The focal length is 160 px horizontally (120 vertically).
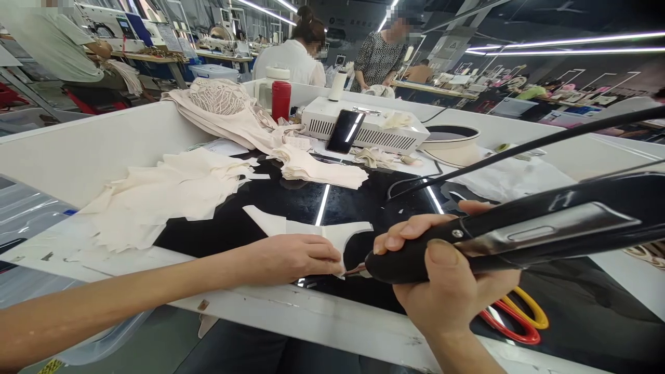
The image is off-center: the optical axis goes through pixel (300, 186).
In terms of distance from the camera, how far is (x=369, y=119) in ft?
1.799

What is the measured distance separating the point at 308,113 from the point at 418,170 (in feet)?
1.383

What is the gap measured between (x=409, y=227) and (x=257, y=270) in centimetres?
16.7

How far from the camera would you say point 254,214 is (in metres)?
0.286

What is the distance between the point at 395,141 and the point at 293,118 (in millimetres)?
391

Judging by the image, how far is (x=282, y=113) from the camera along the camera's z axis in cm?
58.2

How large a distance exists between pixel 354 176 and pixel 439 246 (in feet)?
1.079

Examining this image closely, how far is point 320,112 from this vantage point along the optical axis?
0.503 metres

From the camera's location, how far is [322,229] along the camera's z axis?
279 mm

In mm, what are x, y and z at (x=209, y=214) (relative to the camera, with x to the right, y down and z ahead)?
(-158, 64, 279)

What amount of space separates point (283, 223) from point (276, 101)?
0.550 metres

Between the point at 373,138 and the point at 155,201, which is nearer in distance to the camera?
the point at 155,201

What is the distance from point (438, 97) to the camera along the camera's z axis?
2.674 meters

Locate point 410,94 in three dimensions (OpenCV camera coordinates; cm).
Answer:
(174.1, -194.2, 255.2)

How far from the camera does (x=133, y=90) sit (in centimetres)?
156.7

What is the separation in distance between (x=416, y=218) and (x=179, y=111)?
0.490 meters

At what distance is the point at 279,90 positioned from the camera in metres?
0.521

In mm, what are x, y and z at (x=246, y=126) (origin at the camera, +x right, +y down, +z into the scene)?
(-139, -208, 416)

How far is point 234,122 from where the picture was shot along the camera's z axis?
39.3 centimetres

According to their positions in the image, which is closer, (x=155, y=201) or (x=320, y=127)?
(x=155, y=201)
